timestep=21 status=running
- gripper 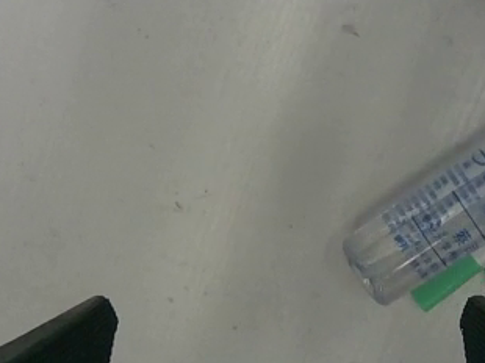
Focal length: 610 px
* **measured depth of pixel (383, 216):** 0.23 meters
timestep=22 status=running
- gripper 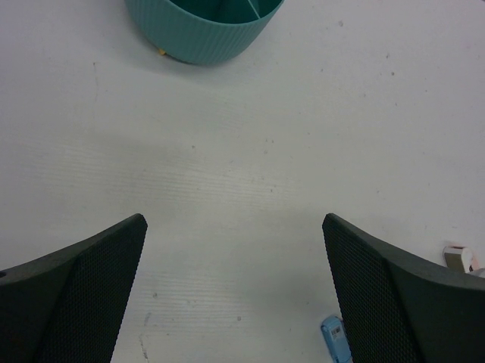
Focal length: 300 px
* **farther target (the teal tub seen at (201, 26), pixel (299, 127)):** Pixel (299, 127)
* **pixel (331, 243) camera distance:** 0.13 meters
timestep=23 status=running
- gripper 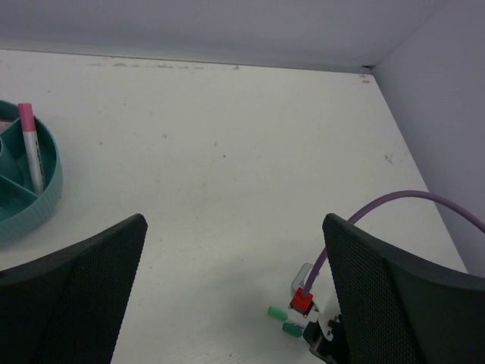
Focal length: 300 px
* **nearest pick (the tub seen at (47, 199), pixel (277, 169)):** The tub seen at (47, 199)
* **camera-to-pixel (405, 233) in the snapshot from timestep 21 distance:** 0.22 meters
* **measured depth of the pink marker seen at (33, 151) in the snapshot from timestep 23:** 0.32 meters
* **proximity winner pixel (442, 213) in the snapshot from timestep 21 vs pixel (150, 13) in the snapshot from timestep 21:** Pixel (442, 213) in the snapshot from timestep 21
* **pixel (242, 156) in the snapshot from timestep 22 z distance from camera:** 0.33 meters
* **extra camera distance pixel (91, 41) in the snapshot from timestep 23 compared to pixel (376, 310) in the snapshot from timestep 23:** 0.42 meters
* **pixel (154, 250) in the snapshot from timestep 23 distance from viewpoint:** 0.42 meters
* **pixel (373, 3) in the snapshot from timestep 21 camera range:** 0.24 meters
